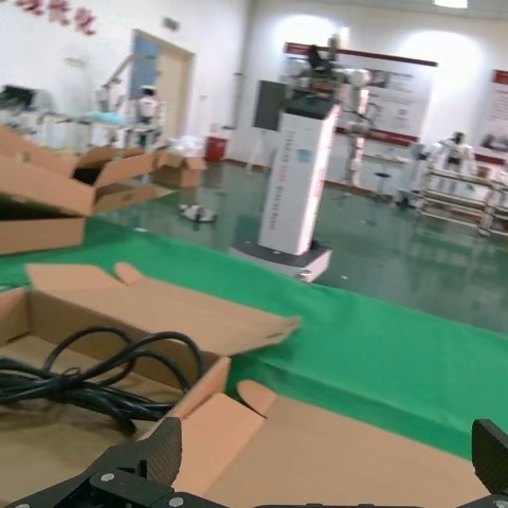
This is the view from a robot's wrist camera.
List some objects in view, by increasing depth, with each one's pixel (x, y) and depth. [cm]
1. open cardboard box: [270, 448]; 34.3 cm
2. open cardboard box: [108, 169]; 75.0 cm
3. white humanoid robot: [322, 90]; 253.1 cm
4. white humanoid robot: [148, 115]; 553.2 cm
5. open cardboard box: [173, 169]; 587.3 cm
6. white humanoid robot: [453, 153]; 625.3 cm
7. red white wall poster: [400, 87]; 644.7 cm
8. black stool: [380, 195]; 680.2 cm
9. red bin: [216, 147]; 708.2 cm

